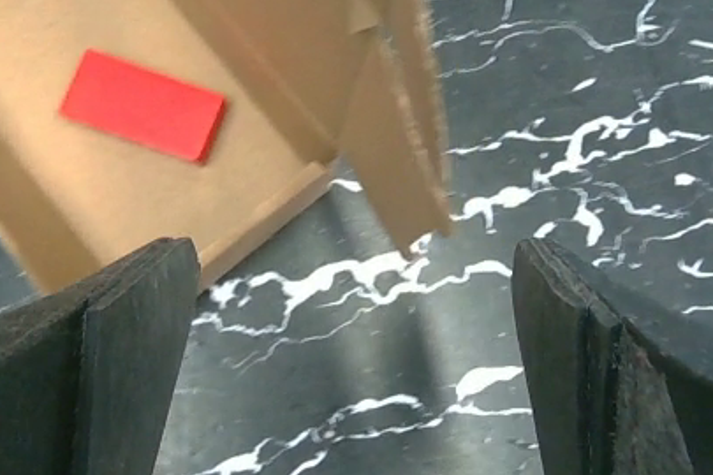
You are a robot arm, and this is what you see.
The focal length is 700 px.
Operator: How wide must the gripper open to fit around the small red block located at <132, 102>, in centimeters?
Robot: Somewhere near 2.8 centimeters.
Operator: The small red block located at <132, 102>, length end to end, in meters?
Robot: About 0.059 meters.
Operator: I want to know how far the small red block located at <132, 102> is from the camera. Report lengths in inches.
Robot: That's 10.6 inches.
